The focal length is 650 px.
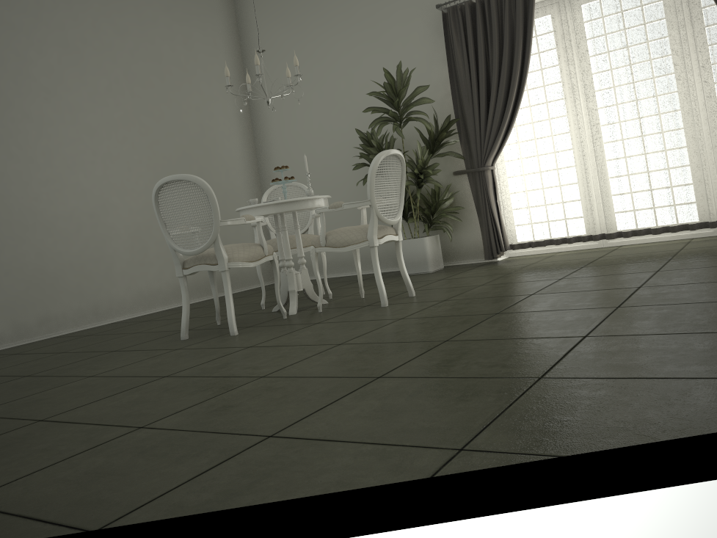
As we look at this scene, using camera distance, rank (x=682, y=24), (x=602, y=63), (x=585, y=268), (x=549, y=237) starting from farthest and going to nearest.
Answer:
(x=549, y=237)
(x=602, y=63)
(x=682, y=24)
(x=585, y=268)

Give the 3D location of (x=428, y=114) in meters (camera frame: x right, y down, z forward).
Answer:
(0.75, -1.65, 6.80)

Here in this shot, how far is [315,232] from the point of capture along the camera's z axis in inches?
308

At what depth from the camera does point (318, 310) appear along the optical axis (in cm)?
476

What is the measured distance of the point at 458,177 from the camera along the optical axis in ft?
22.0

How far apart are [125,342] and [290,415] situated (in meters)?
2.88

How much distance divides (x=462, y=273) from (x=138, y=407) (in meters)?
3.78

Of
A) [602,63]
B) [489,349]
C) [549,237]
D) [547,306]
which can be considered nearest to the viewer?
[489,349]

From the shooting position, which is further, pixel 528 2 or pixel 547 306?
pixel 528 2

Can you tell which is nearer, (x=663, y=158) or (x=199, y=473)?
(x=199, y=473)

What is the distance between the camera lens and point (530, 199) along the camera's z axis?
630cm

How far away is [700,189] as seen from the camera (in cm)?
551

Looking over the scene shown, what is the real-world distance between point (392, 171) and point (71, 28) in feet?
12.5

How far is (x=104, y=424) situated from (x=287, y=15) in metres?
6.36

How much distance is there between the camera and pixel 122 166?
6.51m

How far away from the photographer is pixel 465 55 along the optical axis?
6221 mm

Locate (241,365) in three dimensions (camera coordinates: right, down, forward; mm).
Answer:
(-553, 452, 3114)

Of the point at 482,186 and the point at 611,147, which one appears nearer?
the point at 611,147

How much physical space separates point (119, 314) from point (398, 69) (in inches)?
142

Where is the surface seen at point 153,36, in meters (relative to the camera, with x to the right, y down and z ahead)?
(-2.26, -2.55, 6.94)

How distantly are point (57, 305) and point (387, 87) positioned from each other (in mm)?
3601

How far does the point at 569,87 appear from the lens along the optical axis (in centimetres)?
594

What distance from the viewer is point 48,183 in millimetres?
5852
